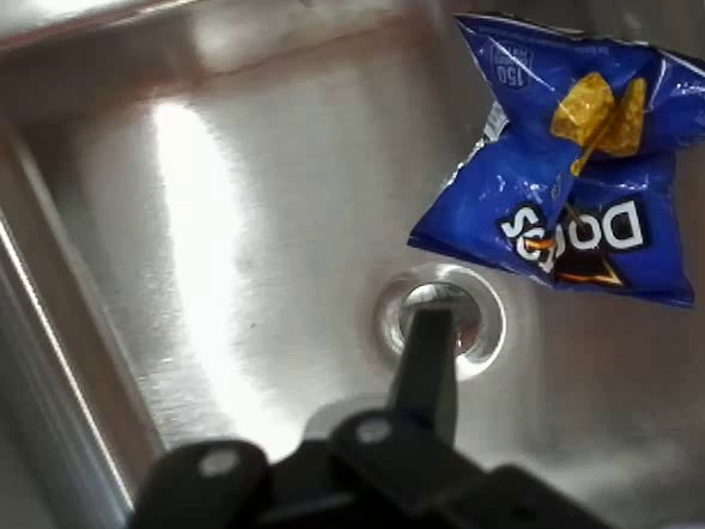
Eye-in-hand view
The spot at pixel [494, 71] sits 14.0 in from the camera.
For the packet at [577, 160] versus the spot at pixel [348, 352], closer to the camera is the packet at [577, 160].
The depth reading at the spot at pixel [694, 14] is 14.3 in.
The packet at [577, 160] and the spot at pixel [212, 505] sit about 10.8 in from each other.
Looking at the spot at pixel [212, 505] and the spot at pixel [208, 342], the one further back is the spot at pixel [208, 342].
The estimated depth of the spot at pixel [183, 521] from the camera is 4.1 in.
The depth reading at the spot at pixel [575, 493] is 17.9 in.
